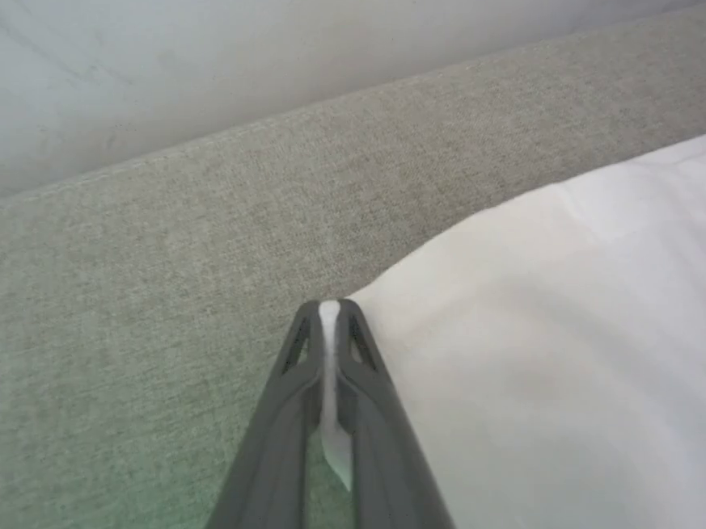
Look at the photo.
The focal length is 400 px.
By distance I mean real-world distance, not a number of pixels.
<question>Quick check: how far is point (330,55) from point (136,521)? Roughly is fine.</question>
<answer>It comes to 25 centimetres.</answer>
<question>Quick one: depth of point (59,114)? Roughly is fine.</question>
<answer>I'd say 22 centimetres.</answer>
<question>Please determine how far apart point (445,39) and point (59,114) are. Roughly is fine.</question>
<answer>25 centimetres or so.</answer>
<question>How far back from the lens is point (305,214)? Roughly is fine.</question>
<answer>Roughly 13 centimetres.</answer>
